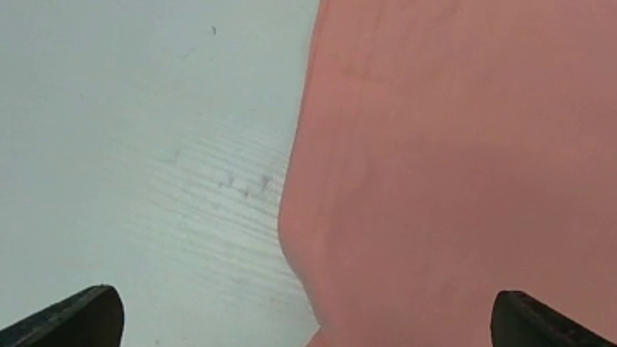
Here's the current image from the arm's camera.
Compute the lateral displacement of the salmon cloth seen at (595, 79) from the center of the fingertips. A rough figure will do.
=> 13 centimetres right
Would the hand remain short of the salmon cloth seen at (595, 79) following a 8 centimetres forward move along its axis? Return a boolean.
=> True
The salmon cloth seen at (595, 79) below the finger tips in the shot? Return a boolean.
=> False
